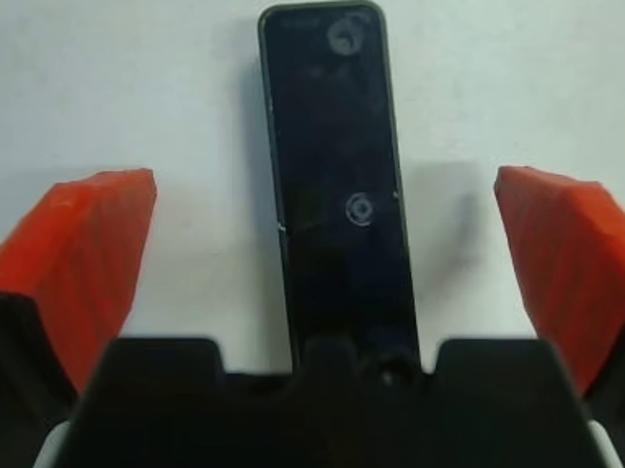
What is the distance between the camera and pixel (296, 227)?
Estimated at 10.7 cm.
Measure the straight-line distance from pixel (258, 317) to pixel (501, 110).
Straight line: 8.1 cm.
How far is pixel (291, 49) located from pixel (296, 227)?
My estimate is 3.8 cm.
distance pixel (258, 158) and pixel (204, 322)
approx 4.3 cm
What's the depth of pixel (501, 110) in this frame?
Its depth is about 12.4 cm.
Camera distance of pixel (258, 317)?
Looks like 12.2 cm.
